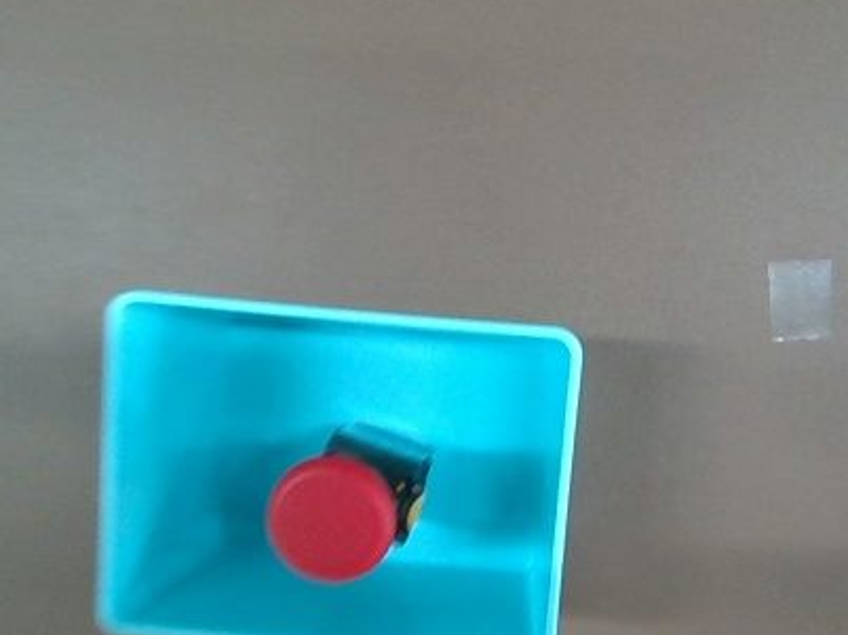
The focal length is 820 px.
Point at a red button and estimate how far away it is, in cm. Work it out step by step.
Location: (334, 509)
Edge pixels: (266, 518), (395, 518)
Size in the image = 395 - 266 = 129 px
Real size ≈ 3.9 cm
Depth = focal length × real size / size in the image = 820 × 3.9 / 129 = 24.8 cm
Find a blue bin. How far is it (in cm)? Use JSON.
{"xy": [224, 393], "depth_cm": 31.7}
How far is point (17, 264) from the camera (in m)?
0.32
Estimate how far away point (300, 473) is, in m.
0.24
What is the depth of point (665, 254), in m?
0.31
